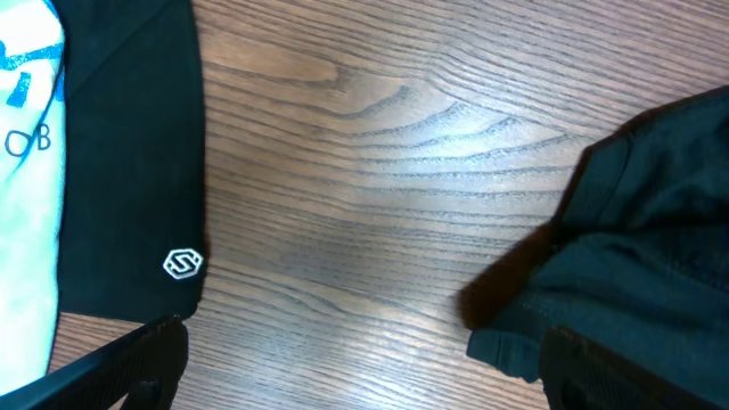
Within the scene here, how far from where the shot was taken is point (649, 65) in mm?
201

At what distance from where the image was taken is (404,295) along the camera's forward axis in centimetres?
22.1

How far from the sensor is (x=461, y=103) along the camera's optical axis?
204 mm

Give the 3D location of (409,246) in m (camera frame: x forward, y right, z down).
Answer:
(0.216, 0.025, 0.023)

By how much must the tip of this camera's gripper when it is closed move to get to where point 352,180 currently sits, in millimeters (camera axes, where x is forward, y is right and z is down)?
(115, -7, -48)

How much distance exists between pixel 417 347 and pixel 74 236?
0.687 feet

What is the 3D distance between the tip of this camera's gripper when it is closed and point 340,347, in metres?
0.142

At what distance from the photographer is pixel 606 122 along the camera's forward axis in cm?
20.6

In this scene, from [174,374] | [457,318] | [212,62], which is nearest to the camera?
[174,374]

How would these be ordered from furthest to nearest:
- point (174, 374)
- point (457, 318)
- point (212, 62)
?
point (457, 318) → point (212, 62) → point (174, 374)

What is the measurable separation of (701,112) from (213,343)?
303mm

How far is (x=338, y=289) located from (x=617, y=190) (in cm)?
16.7

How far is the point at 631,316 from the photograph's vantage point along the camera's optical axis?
0.699ft

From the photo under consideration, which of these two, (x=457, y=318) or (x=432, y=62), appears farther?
(x=457, y=318)

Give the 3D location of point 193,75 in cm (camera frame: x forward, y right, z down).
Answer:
(19.6, -9.3, -7.0)

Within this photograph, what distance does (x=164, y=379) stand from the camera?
0.282 ft

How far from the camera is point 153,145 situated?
200 mm

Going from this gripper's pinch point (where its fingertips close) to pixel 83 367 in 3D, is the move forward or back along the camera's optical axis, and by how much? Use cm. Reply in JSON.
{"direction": "back", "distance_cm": 3.0}

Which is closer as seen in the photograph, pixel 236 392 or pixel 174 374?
pixel 174 374

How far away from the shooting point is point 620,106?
205 mm

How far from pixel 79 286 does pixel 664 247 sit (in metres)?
0.332

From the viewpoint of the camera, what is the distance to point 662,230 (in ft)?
0.650

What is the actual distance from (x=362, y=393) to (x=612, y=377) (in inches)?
7.46

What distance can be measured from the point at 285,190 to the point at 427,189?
8.1 cm

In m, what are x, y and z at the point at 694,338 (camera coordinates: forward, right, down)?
(0.217, 0.194, 0.078)

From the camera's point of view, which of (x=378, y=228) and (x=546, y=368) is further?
(x=378, y=228)

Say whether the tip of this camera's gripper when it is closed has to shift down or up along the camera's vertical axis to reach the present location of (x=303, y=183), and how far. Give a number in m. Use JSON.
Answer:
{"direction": "up", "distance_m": 0.046}
